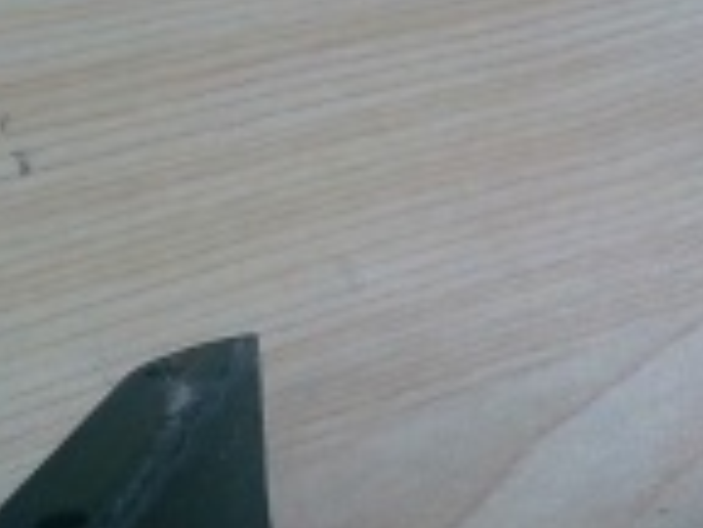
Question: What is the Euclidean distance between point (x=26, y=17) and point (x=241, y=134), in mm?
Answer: 40 mm

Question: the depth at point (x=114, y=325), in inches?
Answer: 5.3 in

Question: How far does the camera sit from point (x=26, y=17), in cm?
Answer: 16.9 cm

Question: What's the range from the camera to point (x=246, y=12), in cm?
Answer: 17.0 cm

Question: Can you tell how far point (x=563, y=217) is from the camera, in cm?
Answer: 14.4 cm

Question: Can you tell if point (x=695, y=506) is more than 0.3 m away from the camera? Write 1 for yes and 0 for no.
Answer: 0

